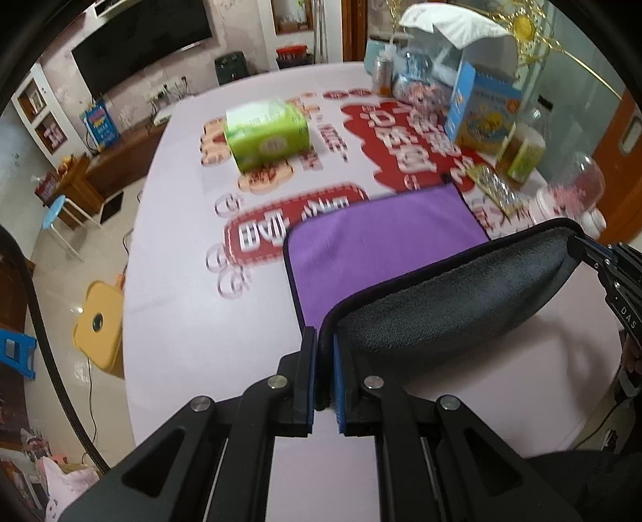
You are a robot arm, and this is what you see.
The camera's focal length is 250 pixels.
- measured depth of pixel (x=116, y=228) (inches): 54.7
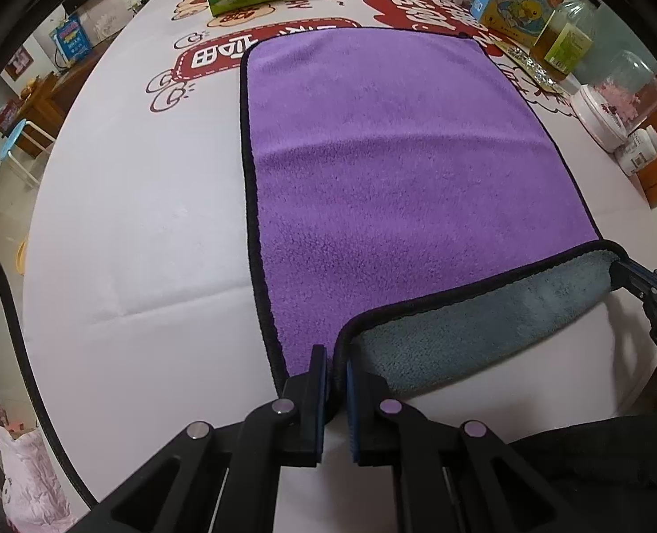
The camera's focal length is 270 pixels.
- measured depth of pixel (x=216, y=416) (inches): 5.2
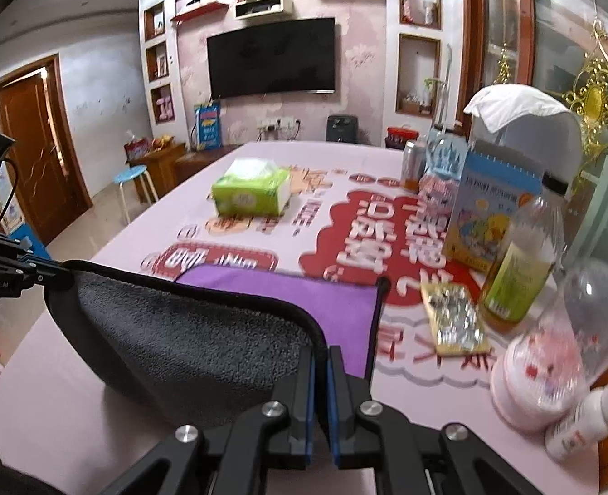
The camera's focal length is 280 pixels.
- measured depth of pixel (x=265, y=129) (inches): 88.6
